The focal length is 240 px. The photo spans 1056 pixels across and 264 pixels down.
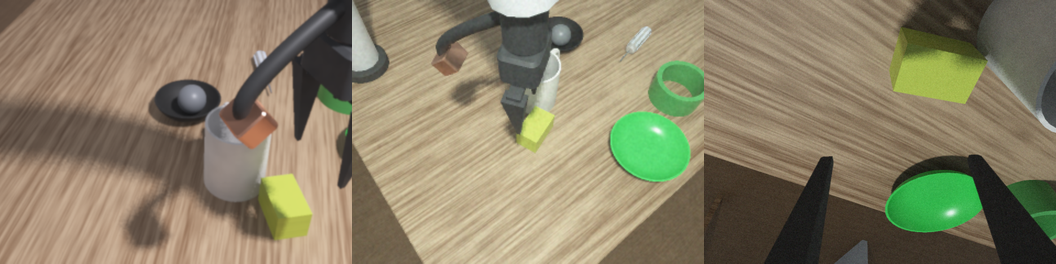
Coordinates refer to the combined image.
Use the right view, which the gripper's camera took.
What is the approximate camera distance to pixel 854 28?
0.636 feet

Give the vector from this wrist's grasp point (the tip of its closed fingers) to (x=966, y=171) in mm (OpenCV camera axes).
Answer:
(102, 39, 203)

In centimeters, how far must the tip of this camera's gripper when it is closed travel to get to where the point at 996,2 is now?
15.1

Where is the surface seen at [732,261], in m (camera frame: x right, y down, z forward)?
(-1.368, 1.200, 2.251)

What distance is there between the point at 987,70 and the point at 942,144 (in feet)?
0.312

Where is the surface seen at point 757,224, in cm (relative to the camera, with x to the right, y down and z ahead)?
(-94.7, 71.3, 188.0)

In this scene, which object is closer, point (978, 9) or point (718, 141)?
point (978, 9)

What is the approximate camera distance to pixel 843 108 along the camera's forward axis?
0.242m

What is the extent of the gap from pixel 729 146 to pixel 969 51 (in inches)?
10.16

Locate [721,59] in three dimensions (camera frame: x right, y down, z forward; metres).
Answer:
(-0.132, -0.061, 0.203)

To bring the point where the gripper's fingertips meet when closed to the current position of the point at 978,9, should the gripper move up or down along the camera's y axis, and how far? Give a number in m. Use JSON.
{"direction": "up", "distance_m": 0.108}

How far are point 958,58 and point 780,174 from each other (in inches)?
9.44

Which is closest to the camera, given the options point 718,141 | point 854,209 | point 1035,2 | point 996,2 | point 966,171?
point 1035,2

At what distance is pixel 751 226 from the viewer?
6.232 ft

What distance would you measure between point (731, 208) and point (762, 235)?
40.7 cm

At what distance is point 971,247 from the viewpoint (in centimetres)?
236.4

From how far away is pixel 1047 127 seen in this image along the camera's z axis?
0.492 ft

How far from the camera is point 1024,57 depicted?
0.143m

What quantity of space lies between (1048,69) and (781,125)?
0.227 meters

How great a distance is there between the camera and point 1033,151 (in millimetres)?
299

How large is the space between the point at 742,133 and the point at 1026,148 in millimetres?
324

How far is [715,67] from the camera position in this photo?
20.8cm

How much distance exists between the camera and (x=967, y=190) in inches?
12.78

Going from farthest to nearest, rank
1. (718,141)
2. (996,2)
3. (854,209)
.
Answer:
(854,209) → (718,141) → (996,2)

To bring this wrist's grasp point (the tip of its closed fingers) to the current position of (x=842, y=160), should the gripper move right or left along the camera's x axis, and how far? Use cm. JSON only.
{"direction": "left", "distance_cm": 5.4}

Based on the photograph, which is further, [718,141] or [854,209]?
[854,209]
